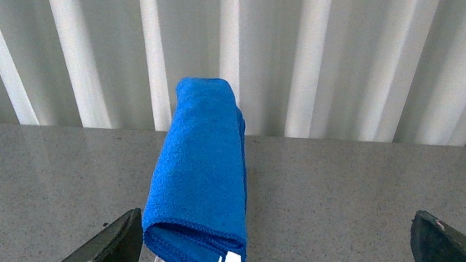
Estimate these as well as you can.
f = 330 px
**Question:** In the approach direction, what's the distance between the fingertips and the towel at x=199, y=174? Use a full sentence.
**Answer:** For the fingertips to be even with the towel, the arm must advance 19 cm.

**Question:** How far do I shift left or right to line up with the towel? Use a full sentence.
**Answer:** Centering the tool tip on the towel calls for a sideways translation of 5 cm left.

